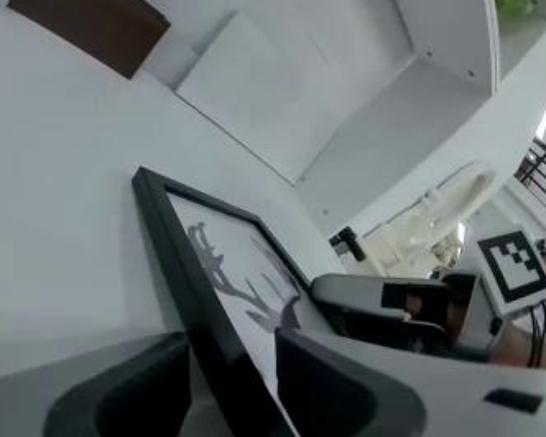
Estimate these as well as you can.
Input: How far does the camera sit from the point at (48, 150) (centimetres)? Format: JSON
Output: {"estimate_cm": 11}
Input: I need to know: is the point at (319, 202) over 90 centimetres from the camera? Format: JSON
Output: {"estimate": false}
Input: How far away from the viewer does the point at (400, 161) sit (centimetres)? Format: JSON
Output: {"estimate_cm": 54}
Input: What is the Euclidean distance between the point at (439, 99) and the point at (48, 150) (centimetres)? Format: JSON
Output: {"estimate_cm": 71}
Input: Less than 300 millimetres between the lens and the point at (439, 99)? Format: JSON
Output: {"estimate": false}
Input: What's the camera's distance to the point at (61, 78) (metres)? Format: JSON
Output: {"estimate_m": 0.16}
